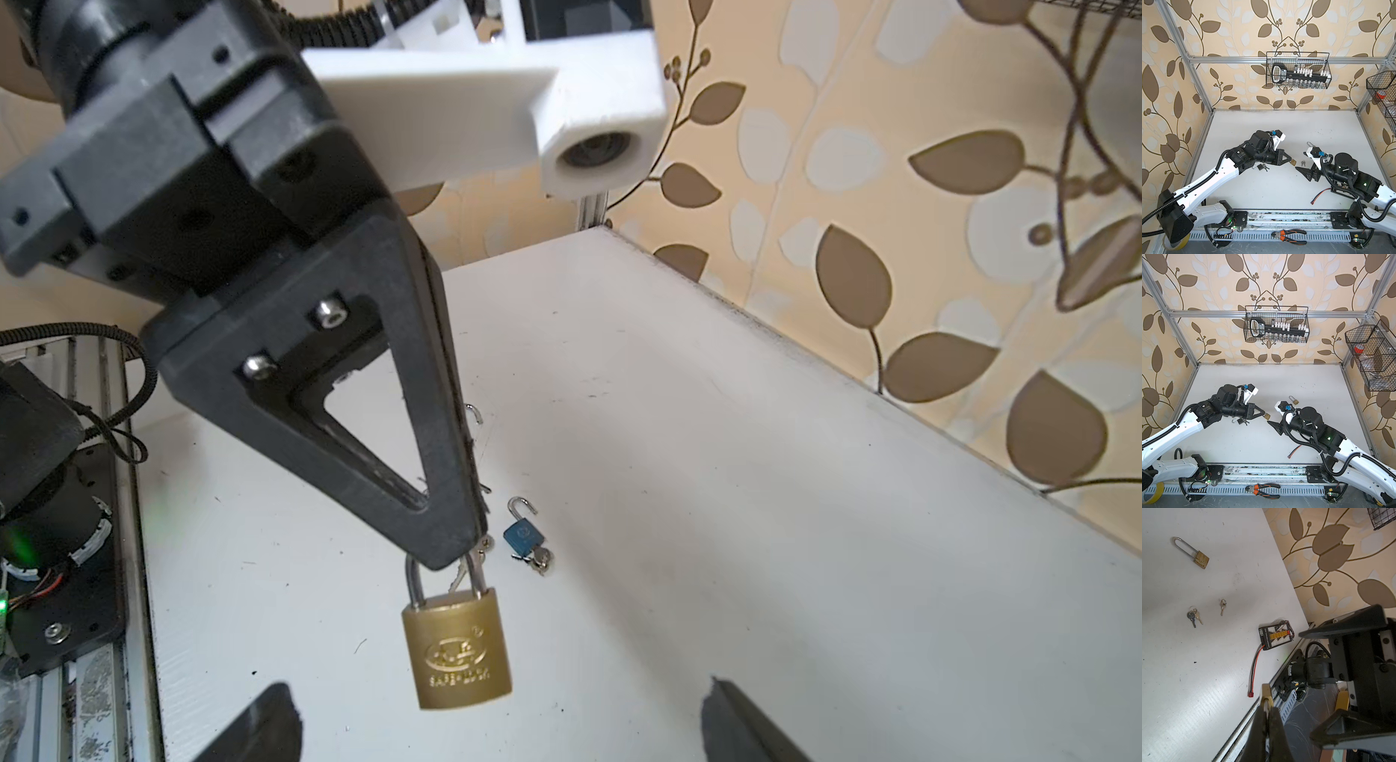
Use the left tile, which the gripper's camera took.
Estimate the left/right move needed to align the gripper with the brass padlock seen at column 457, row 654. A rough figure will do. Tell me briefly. 1 centimeter left to line up with the brass padlock seen at column 457, row 654.
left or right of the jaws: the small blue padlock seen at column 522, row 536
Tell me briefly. That's right.
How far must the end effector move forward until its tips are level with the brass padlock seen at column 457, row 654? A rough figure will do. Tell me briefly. 3 centimeters forward.
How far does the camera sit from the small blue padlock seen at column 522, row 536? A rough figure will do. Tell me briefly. 41 centimeters, roughly.
